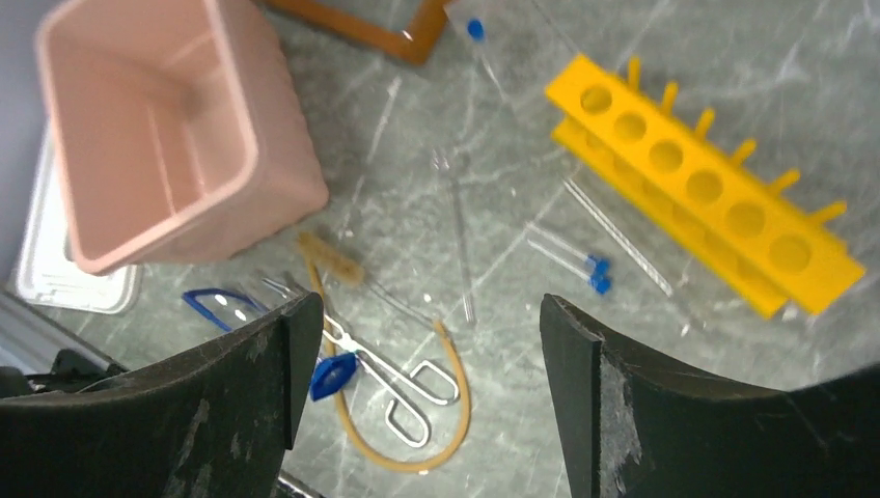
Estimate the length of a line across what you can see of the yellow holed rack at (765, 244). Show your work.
Physical size ≈ 22.8 cm
Edges: (571, 61), (842, 293)
Size in pixels = √((842 − 571)² + (293 − 61)²) = 357 px
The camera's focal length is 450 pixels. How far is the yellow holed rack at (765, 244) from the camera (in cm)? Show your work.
Depth = focal length × physical size / size in pixels = 450 × 22.8 / 357 = 28.7 cm
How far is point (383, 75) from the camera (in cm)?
49.3
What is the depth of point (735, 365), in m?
0.353
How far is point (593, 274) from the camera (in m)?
0.388
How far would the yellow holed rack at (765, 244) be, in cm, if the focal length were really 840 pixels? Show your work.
Depth = focal length × physical size / size in pixels = 840 × 22.8 / 357 = 53.6 cm
